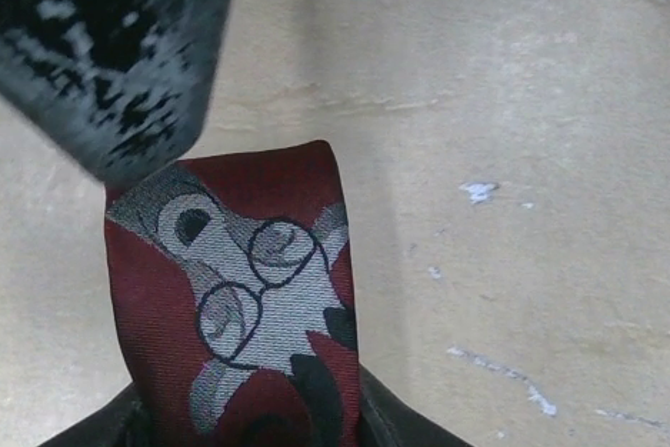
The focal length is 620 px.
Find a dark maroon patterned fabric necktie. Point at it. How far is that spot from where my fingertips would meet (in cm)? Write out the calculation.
Where the fingertips would meet: pixel (254, 369), depth ≈ 15.0 cm
Dark maroon patterned fabric necktie: pixel (226, 230), depth ≈ 11.0 cm
Ahead = object depth - fingertip depth = 11.0 - 15.0 = -4.0 cm
Right of the fingertips ≈ -0.5 cm
Down from the fingertips ≈ -2.8 cm
Total distance = √(ahead² + right² + down²) = √((-4.0)² + (-0.5)² + (-2.8)²) = 4.9 cm
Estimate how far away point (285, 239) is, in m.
0.110
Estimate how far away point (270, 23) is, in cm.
15.3
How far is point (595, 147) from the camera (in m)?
0.151
